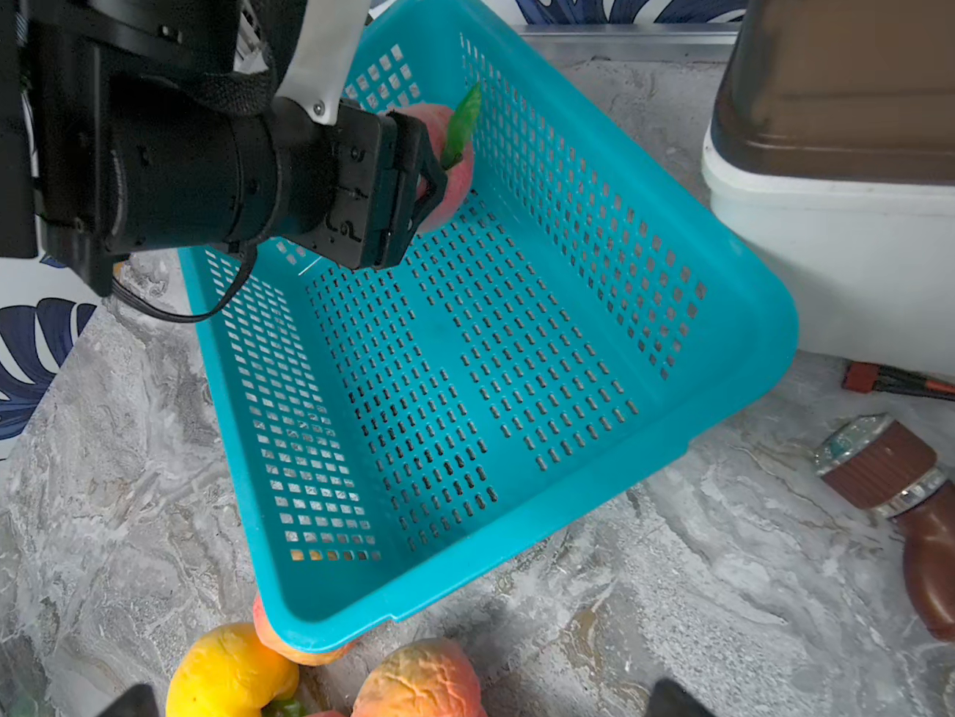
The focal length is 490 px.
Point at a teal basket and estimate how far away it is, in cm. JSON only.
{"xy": [451, 398], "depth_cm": 35.1}
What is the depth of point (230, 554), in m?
0.40
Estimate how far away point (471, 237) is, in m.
0.39
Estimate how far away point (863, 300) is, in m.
0.21
